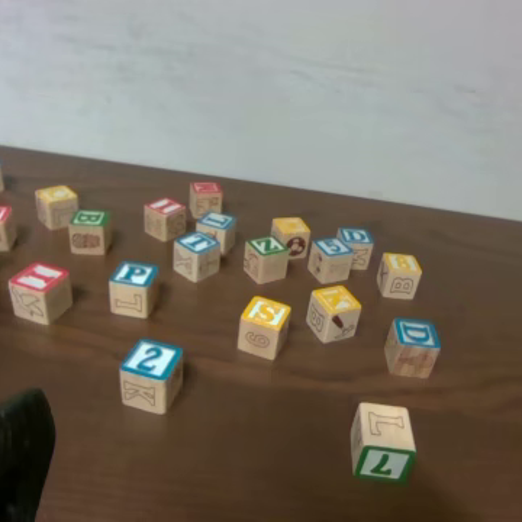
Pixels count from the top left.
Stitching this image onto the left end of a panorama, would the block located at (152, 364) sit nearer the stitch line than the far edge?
No

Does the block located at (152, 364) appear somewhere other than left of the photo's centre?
No

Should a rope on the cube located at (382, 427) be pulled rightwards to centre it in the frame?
No

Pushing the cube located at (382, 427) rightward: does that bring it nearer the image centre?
No

